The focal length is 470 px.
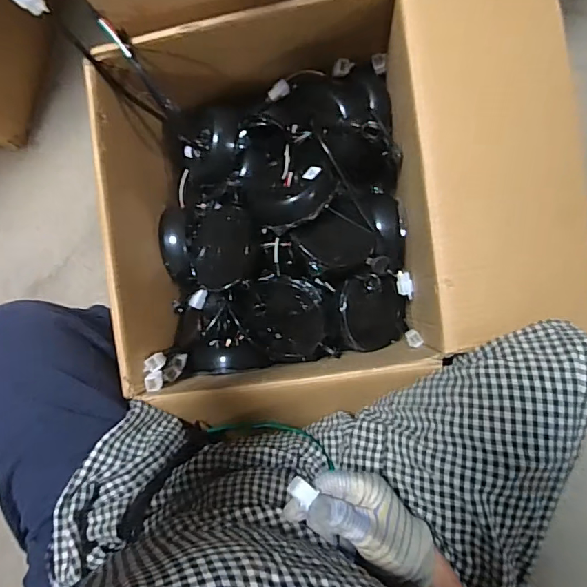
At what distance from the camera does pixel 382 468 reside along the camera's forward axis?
0.437 meters

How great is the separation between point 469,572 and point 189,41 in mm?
636

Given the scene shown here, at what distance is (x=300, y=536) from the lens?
38.1cm

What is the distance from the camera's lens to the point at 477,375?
0.426 meters

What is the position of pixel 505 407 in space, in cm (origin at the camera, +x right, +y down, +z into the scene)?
(18.1, 9.8, 40.0)

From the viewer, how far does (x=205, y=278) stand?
2.153ft

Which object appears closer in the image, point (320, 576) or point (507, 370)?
point (320, 576)

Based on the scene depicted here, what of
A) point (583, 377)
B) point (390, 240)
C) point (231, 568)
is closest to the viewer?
point (231, 568)

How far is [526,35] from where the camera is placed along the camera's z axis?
0.504 meters

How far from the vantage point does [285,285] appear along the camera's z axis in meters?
0.637

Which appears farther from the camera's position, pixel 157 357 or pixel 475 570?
pixel 157 357

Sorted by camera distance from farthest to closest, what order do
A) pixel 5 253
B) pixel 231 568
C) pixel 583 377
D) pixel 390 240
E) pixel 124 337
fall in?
pixel 5 253, pixel 390 240, pixel 124 337, pixel 583 377, pixel 231 568

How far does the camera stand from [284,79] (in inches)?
25.78

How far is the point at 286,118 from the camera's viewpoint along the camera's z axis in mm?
666

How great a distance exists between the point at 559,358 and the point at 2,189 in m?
0.990

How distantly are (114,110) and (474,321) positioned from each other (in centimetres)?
48.6

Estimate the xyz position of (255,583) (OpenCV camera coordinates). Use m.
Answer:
(-0.022, 0.167, 0.265)

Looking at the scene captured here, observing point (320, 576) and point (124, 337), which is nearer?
point (320, 576)

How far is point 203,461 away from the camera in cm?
48.4

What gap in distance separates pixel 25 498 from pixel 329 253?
0.455 metres

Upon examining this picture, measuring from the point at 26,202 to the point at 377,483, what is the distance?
2.815 feet

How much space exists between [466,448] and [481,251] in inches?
8.09

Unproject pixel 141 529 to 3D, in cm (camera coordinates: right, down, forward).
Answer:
(-14.9, 23.2, 45.2)
